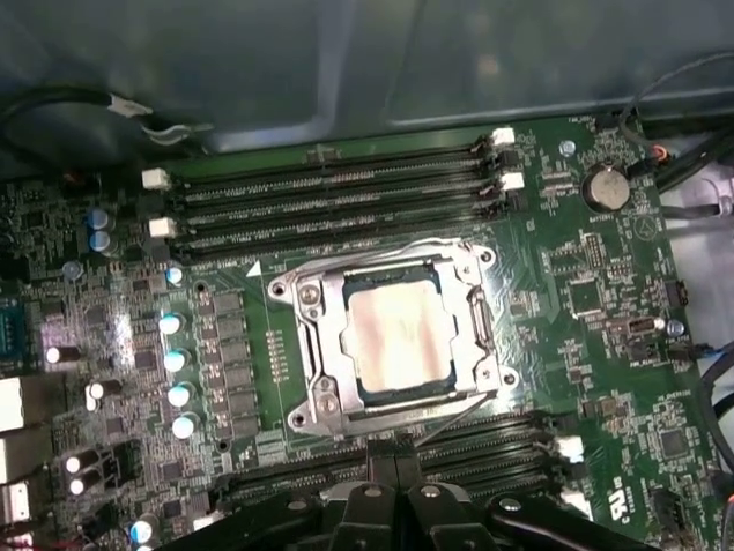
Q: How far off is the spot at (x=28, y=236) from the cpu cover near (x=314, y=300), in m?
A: I get 0.121 m.
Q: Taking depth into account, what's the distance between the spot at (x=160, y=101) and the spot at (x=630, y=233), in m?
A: 0.214 m
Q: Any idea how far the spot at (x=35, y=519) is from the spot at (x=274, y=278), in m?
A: I'd say 0.124 m.
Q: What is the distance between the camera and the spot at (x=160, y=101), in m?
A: That's 0.160 m.
